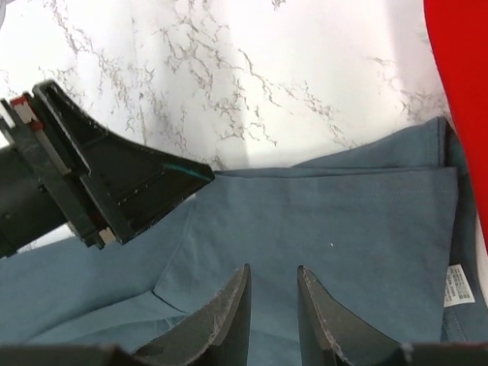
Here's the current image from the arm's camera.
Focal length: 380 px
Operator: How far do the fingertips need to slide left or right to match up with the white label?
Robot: Right: 4.9 inches.
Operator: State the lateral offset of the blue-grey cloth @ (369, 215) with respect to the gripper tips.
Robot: Right: 2.7 inches.
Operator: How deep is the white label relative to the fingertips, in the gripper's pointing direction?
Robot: 1.9 inches.
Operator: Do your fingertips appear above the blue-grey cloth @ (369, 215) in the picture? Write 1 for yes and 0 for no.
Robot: 0.
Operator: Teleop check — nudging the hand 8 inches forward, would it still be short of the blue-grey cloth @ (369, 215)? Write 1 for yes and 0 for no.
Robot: 0
